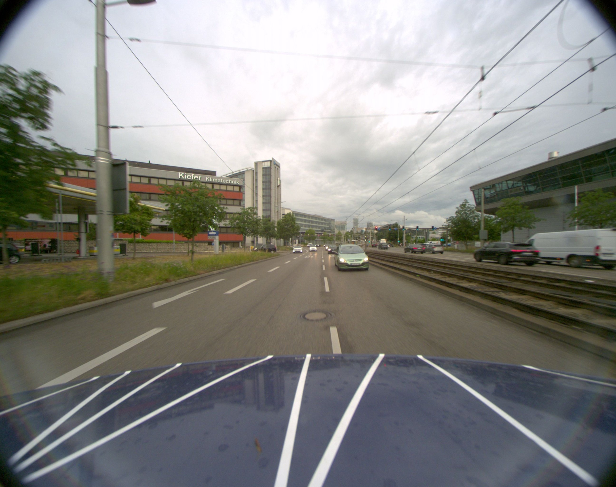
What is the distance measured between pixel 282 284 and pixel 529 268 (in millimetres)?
16984

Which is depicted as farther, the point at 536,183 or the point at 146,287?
the point at 536,183

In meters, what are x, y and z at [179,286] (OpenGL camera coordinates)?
(-5.85, -1.81, -9.73)

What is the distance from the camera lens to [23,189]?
5878 millimetres

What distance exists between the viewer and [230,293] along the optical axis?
8011mm

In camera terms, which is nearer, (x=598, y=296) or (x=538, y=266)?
(x=598, y=296)

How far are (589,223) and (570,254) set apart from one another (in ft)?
49.6

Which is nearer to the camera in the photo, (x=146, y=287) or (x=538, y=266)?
(x=146, y=287)

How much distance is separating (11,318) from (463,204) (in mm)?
54989

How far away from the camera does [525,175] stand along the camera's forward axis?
41971mm

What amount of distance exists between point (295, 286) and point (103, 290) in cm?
615

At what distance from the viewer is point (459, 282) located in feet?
30.0

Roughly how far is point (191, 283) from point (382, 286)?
8.80 m

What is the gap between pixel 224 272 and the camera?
14263 mm

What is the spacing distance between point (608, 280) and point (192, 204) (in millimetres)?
21279

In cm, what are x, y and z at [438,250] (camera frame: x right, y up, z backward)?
(2029, -71, -3402)

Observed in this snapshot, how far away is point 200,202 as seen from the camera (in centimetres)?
1222

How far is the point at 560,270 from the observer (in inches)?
528

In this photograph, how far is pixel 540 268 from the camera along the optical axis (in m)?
13.9

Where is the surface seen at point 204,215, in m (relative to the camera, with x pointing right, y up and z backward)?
(-6.41, 1.88, -13.26)

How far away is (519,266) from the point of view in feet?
45.4

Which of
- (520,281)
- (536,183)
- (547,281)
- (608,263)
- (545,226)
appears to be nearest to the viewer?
(547,281)

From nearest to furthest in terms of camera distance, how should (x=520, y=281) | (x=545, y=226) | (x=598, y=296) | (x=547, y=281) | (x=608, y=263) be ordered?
(x=598, y=296)
(x=547, y=281)
(x=520, y=281)
(x=608, y=263)
(x=545, y=226)
